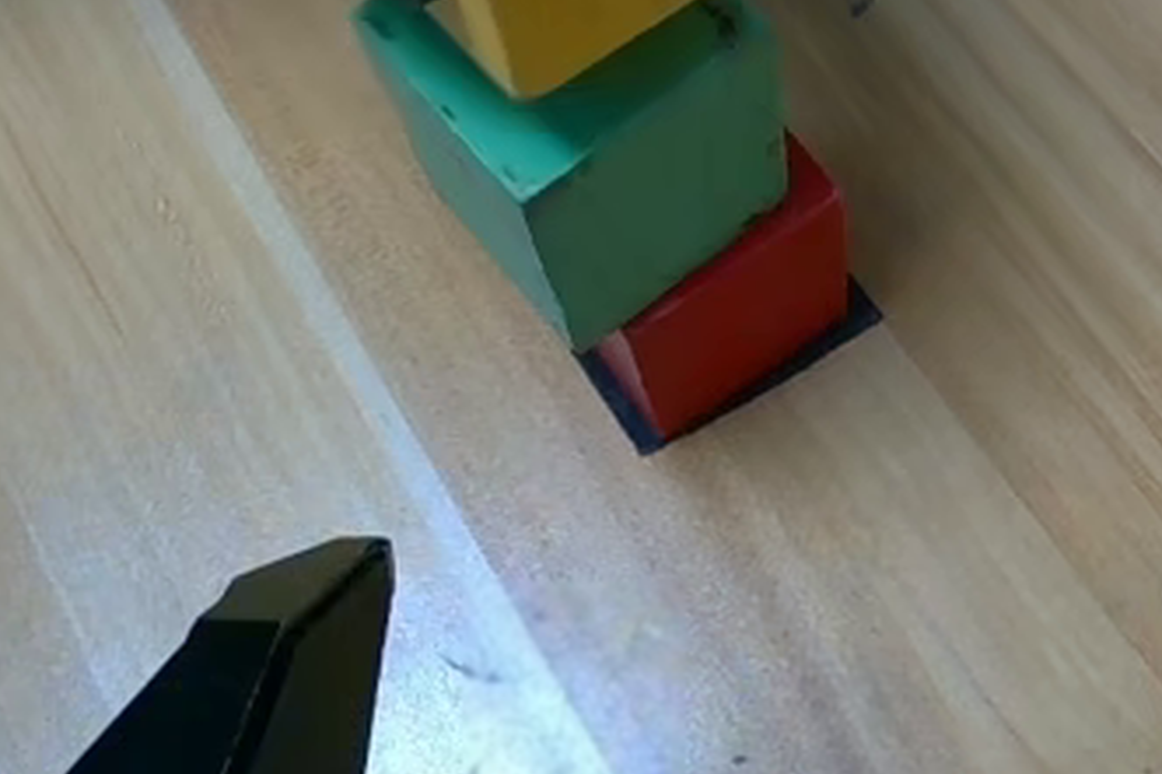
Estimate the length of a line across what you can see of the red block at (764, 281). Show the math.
True size ≈ 4.6 cm
Opposite edges: (644, 414), (840, 199)
Apparent size = √((840 - 644)² + (414 - 199)²) = 291 px
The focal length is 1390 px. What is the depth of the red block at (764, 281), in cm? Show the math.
Distance from the camera = focal length · true size / apparent size = 1390 · 4.6 / 291 = 22.0 cm
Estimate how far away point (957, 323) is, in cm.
24.0
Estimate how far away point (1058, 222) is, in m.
0.245
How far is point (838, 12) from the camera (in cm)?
26.9
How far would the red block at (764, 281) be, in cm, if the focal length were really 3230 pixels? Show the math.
Distance from the camera = focal length · true size / apparent size = 3230 · 4.6 / 291 = 51.1 cm
